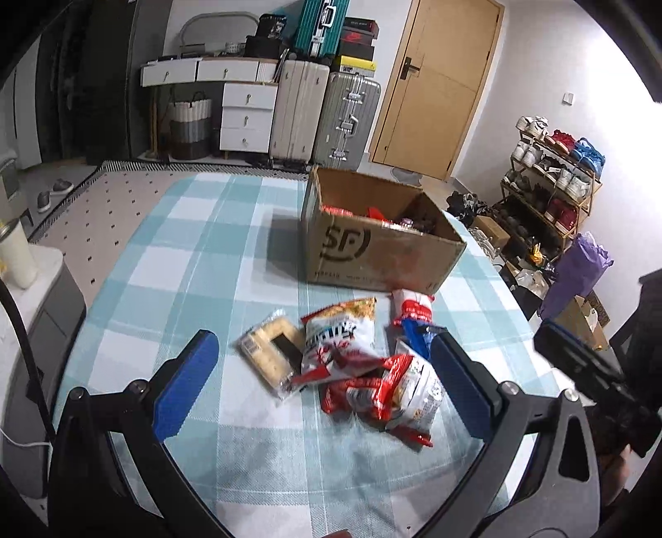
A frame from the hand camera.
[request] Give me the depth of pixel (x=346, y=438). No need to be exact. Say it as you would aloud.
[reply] nineteen centimetres
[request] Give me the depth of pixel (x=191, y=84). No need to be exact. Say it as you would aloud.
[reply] one hundred forty-nine centimetres
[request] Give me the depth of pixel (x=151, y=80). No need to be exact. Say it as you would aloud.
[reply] one hundred five centimetres
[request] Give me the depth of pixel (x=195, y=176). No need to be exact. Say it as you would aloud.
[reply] forty-nine centimetres
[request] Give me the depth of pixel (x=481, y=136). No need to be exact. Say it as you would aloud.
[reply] one hundred ninety-six centimetres
